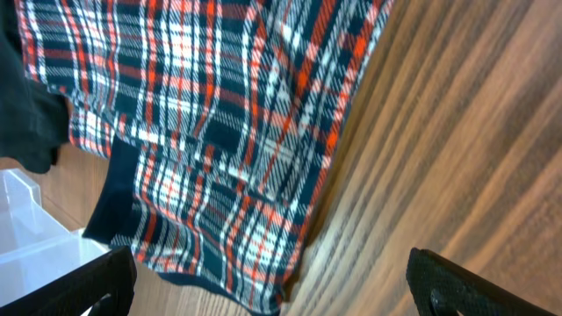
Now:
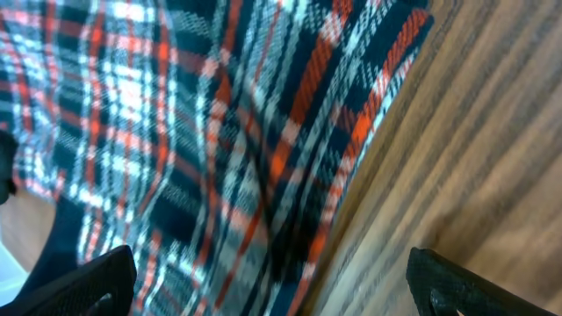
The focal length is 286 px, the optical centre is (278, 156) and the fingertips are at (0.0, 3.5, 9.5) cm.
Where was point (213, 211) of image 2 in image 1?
[255, 121]
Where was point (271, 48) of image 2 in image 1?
out of view
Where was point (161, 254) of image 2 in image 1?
[213, 164]
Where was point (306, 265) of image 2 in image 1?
[324, 156]
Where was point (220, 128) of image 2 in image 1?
[260, 55]
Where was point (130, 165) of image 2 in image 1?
[182, 103]
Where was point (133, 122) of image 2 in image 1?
[184, 68]
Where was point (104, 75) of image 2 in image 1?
[160, 32]
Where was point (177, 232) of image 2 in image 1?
[226, 144]
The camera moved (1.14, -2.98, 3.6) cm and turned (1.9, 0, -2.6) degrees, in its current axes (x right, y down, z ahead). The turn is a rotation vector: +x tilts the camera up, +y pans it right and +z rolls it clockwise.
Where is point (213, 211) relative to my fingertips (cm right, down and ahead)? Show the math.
Match in image 1: (255, 121)
Lens distortion: small
Corrected for the turn = (255, 121) rotated by (-1.9, 0, 2.6) degrees = (256, 130)
Parallax in y = 130 - 211 = -81 px
Pixels from centre = 130 - 156 = -26 px
Depth = (focal length · move down - pixels from centre · move ahead) / parallax = (286 · (-2.98) - (-26) · 3.6) / (-81) = (-852.28 - (-93.6)) / (-81) = -758.68 / (-81) = 9.4 cm
Right of the camera = (x - centre x) · depth / focal length = (213 - 278) · 9.4 / 286 = -2.1 cm
Down from the camera = (y - centre y) · depth / focal length = (211 - 156) · 9.4 / 286 = 1.8 cm
Offset = (right, down, depth) - fingertips = (-2.1, 1.8, 9.4) - (0.0, 3.5, 9.5) = (-2.1, -1.7, -0.1) cm
Between the fingers? maybe
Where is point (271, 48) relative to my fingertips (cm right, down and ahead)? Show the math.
Match in image 1: out of view, so can't triangulate
Estimated depth ≈ 7.7 cm
Right of the camera = (x - centre x) · depth / focal length = (271 - 278) · 7.7 / 286 = -0.2 cm
Down from the camera = (y - centre y) · depth / focal length = (48 - 156) · 7.7 / 286 = -2.9 cm
Offset = (right, down, depth) - fingertips = (-0.2, -2.9, 7.7) - (0.0, 3.5, 9.5) = (-0.2, -6.4, -1.8) cm
Between the fingers? no
